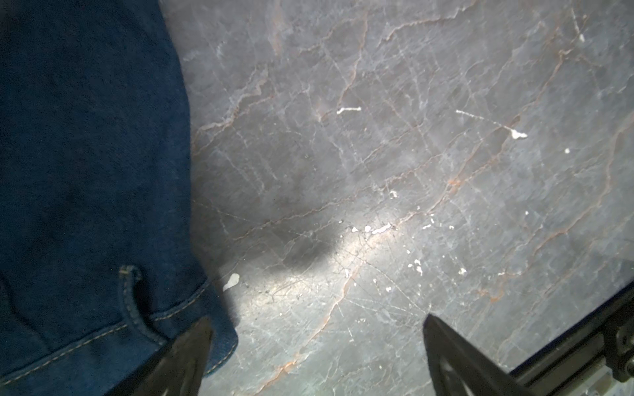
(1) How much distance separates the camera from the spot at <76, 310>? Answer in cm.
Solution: 10.1
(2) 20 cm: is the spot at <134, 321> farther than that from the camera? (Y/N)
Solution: N.
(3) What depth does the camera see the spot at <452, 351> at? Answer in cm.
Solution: 7.5
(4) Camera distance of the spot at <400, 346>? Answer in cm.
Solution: 16.0
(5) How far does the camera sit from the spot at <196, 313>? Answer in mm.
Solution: 110
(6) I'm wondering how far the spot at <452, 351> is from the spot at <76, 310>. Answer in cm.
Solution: 15.8
